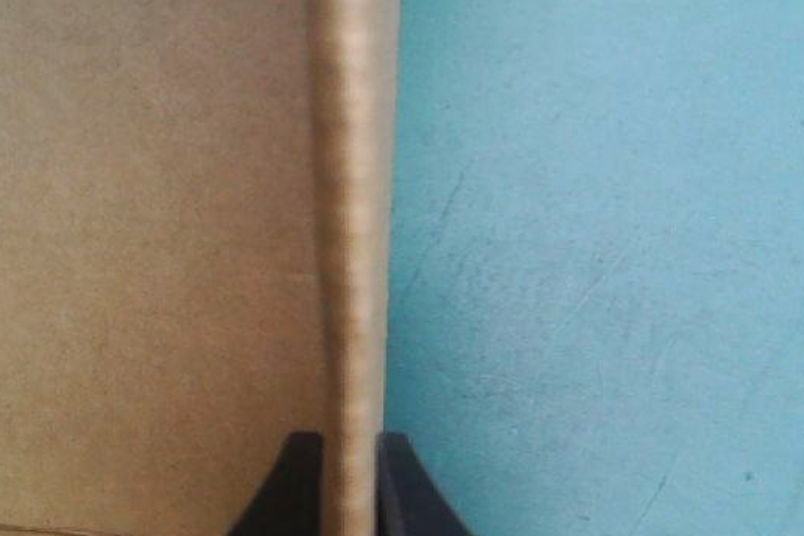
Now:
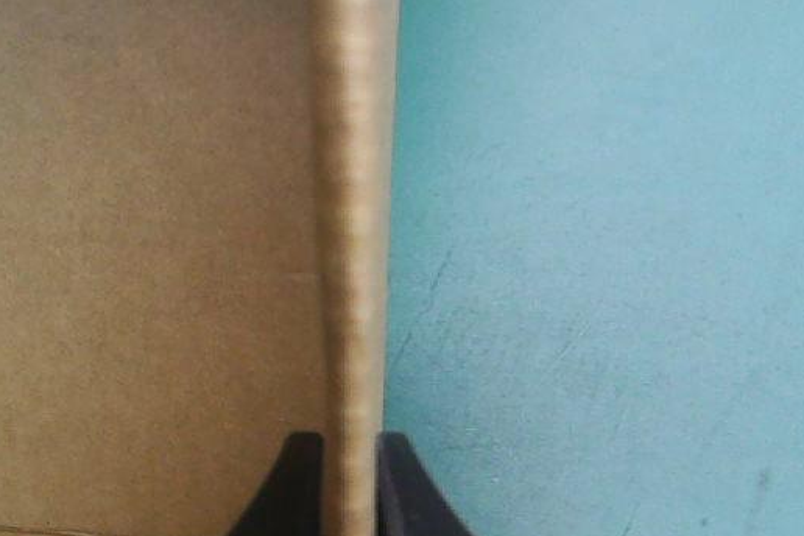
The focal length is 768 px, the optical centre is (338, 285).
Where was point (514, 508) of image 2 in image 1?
[535, 462]
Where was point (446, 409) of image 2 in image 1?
[459, 353]
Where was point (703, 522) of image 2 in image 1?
[748, 476]
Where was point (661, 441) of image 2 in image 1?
[702, 386]
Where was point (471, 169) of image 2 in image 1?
[487, 75]
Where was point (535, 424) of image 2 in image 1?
[559, 369]
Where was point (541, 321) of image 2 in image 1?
[567, 252]
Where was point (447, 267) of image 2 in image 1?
[460, 191]
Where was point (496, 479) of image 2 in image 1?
[515, 430]
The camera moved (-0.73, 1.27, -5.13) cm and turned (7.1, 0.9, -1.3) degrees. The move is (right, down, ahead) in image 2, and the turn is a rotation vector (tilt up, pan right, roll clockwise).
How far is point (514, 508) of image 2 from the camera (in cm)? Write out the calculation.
In image 1: (535, 462)
Lens distortion: small
With the camera's turn undone = (535, 462) rotated by (-7.1, -0.9, 1.3) degrees = (524, 569)
Parallax in y = 569 - 508 = 61 px
Pixels from centre = 569 - 285 = 284 px
Depth = (focal length · move down - pixels from centre · move ahead) / parallax = (768 · 1.27 - 284 · (-5.13)) / 61 = (975.36 - (-1456.92)) / 61 = 2432.28 / 61 = 39.9 cm
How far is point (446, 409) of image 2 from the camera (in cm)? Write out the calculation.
In image 1: (459, 353)
Lens distortion: small
With the camera's turn undone = (459, 353) rotated by (-7.1, -0.9, 1.3) degrees = (446, 453)
Parallax in y = 453 - 409 = 44 px
Pixels from centre = 453 - 285 = 168 px
Depth = (focal length · move down - pixels from centre · move ahead) / parallax = (768 · 1.27 - 168 · (-5.13)) / 44 = (975.36 - (-861.84)) / 44 = 1837.2 / 44 = 41.8 cm
